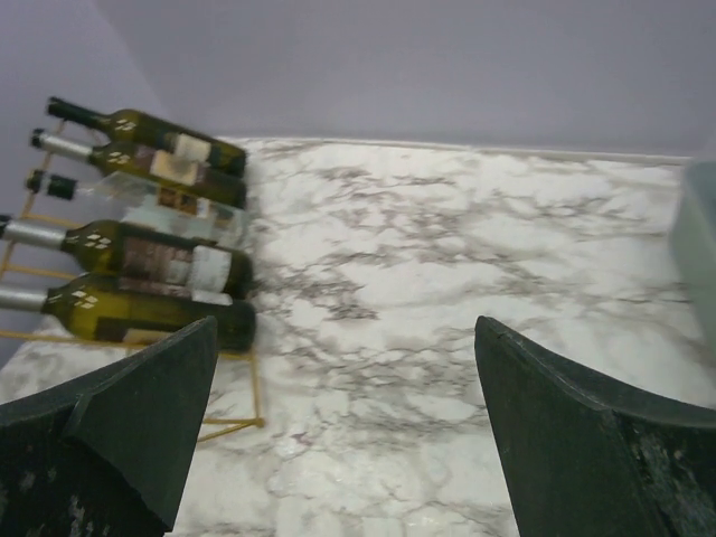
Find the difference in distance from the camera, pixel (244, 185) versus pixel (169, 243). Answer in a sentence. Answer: Compared with pixel (169, 243), pixel (244, 185) is farther from the lens by 0.169 meters.
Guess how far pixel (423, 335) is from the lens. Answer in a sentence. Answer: In this image, the depth of pixel (423, 335) is roughly 0.529 meters.
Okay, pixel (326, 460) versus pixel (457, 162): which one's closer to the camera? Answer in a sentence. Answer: Of the two, pixel (326, 460) and pixel (457, 162), the one nearest the camera is pixel (326, 460).
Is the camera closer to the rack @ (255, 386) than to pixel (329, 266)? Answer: Yes
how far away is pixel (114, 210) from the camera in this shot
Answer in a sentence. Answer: Looking through the camera, pixel (114, 210) is about 0.569 meters away.
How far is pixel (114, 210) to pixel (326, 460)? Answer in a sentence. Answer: The Euclidean distance from pixel (114, 210) to pixel (326, 460) measures 0.413 meters.
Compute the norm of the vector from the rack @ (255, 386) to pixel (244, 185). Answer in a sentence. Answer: The vector from the rack @ (255, 386) to pixel (244, 185) has a length of 0.339 meters.
